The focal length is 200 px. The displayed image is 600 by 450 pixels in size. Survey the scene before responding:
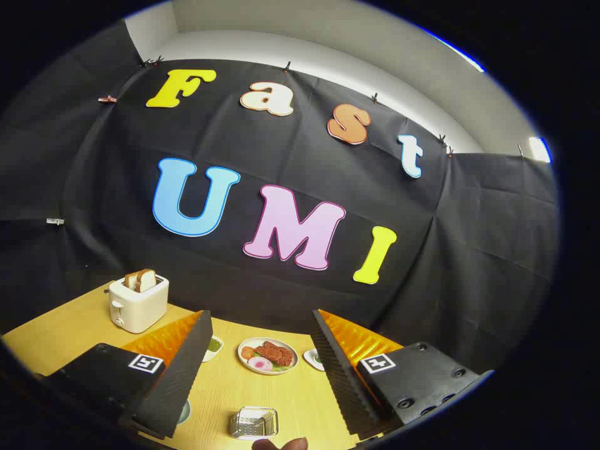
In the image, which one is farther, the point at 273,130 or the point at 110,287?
the point at 273,130

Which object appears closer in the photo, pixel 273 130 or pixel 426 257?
pixel 273 130

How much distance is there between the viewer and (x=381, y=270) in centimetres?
88.5

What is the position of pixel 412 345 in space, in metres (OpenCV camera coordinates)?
(0.058, 0.063, 0.070)

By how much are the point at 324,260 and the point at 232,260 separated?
361mm

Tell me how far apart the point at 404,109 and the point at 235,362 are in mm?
1550

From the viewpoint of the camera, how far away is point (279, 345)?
607mm

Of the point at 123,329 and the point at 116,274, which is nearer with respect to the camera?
the point at 123,329

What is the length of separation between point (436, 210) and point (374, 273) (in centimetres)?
53.4

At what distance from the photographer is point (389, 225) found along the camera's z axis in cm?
87.0

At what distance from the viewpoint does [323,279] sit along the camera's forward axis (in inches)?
32.30

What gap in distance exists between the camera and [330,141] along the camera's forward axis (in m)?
0.78

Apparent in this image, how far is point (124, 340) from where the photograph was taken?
0.34 meters

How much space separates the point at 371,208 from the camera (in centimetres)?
84.1

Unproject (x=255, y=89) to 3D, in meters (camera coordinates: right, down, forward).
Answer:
(-0.155, -0.677, 0.687)

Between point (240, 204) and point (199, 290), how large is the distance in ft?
1.41

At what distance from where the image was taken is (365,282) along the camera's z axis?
0.87 m
